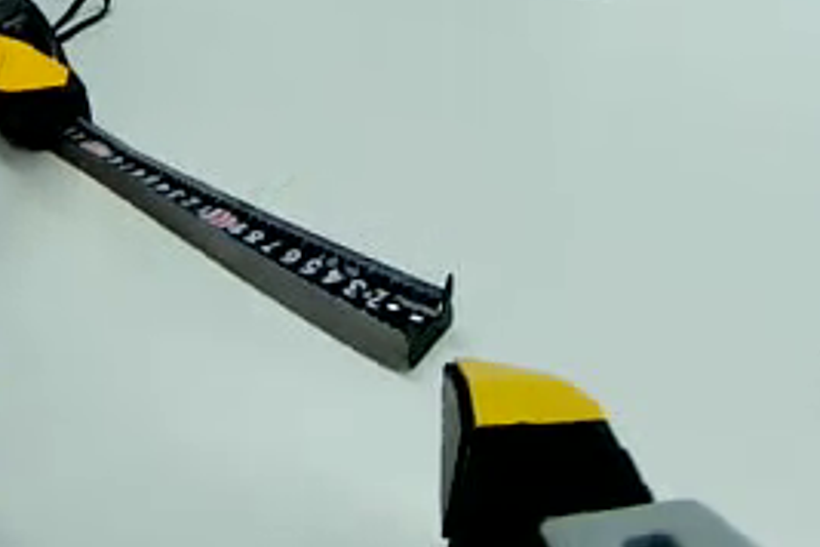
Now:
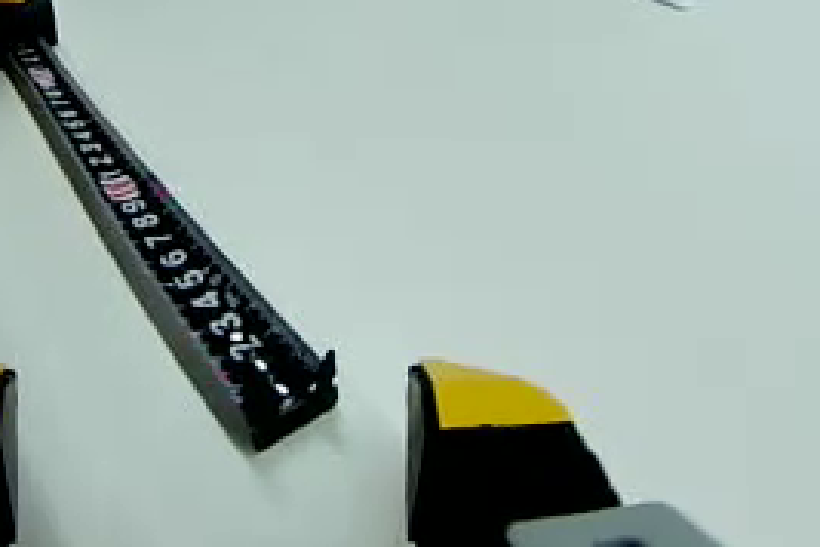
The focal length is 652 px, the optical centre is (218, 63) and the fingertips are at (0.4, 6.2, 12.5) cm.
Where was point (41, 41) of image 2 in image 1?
[80, 120]
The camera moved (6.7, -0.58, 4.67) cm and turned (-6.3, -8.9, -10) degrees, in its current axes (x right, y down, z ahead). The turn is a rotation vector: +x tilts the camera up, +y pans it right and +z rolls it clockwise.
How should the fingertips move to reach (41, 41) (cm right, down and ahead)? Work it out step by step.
Match in image 1: (80, 120)
Lens distortion: small
With the camera's turn undone = (80, 120) rotated by (6.3, 8.9, 10) degrees = (182, 32)
Parallax in x = 182 - 41 = 141 px
Pixels from centre = 182 - 218 = -36 px
Depth = (focal length * move right - pixels from centre * move ahead) / parallax = (652 * 6.7 - (-36) * 4.67) / 141 = (4368.4 - (-168.12)) / 141 = 4536.52 / 141 = 32.2 cm
Right of the camera ~ -9.0 cm
Down from the camera ~ -1.1 cm
Offset = (right, down, depth) - fingertips = (-9.0, -1.1, 32.2) - (0.4, 6.2, 12.5) = (-9.4, -7.3, 19.7) cm
If I closed now, would that point be between the fingertips? no
